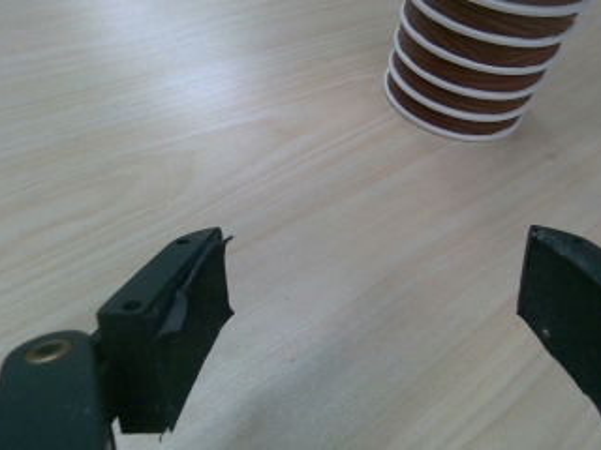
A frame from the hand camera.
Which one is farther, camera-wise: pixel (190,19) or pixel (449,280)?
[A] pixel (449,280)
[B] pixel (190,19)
B
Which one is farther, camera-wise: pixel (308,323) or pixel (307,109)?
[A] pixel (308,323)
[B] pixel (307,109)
B
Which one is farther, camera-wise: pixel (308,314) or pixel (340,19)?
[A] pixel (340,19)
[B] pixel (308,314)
A
